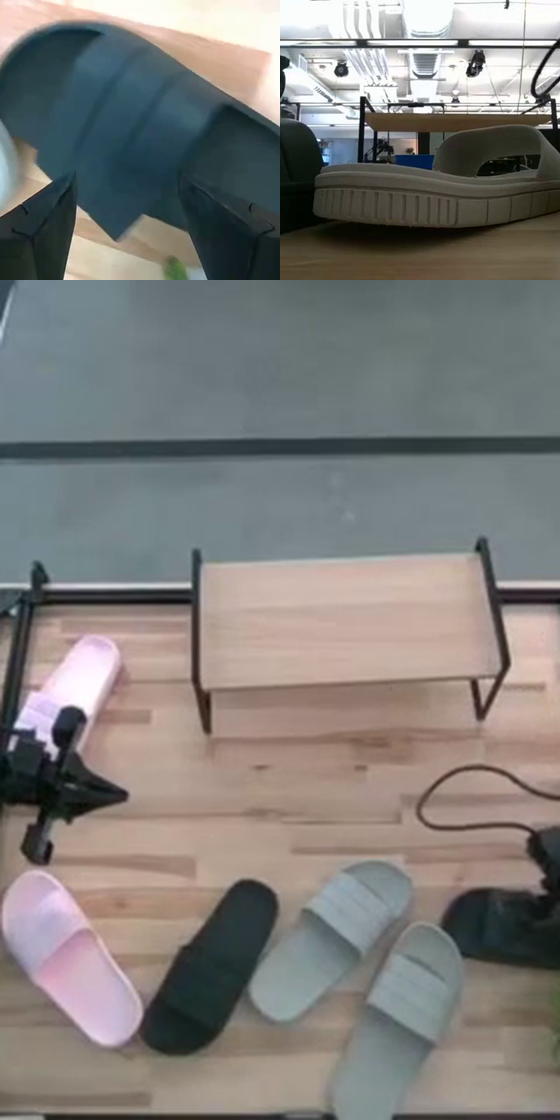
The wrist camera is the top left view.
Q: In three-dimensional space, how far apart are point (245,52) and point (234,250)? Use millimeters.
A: 142 millimeters
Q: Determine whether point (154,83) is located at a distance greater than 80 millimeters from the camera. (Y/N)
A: Y
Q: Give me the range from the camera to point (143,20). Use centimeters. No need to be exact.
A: 18 centimeters
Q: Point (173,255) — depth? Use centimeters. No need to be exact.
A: 23 centimeters
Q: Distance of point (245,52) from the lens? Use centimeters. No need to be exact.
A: 18 centimeters
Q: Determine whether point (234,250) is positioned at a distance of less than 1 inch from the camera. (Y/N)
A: N
